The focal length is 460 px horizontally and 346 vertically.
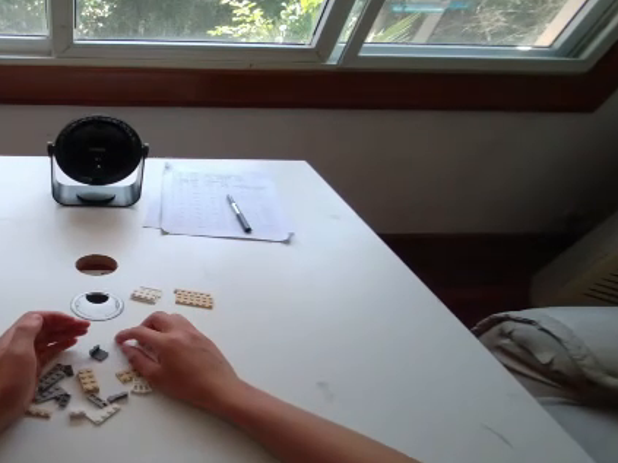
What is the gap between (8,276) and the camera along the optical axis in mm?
518

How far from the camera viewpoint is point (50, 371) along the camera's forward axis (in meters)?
0.402

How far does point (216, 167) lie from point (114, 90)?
25.52 inches

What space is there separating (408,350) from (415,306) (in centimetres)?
10.4

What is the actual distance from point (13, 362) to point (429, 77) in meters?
1.667

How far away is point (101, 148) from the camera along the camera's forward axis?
0.683 meters

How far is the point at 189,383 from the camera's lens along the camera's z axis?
1.311ft

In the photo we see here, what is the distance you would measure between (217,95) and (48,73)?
515 mm

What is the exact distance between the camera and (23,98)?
124.7cm

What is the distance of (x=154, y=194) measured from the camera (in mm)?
816

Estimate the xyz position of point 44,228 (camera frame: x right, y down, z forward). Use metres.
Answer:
(-0.398, -0.018, 0.651)

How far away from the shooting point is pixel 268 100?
1586 mm

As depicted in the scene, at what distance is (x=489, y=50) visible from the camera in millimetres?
1792

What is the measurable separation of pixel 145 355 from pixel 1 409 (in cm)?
16.4

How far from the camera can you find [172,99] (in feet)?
4.779

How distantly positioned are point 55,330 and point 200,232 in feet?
1.204

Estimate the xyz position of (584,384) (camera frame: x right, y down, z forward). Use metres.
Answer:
(0.504, 0.417, 1.193)

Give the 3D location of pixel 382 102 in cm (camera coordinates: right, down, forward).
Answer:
(18.7, -52.8, 175.9)
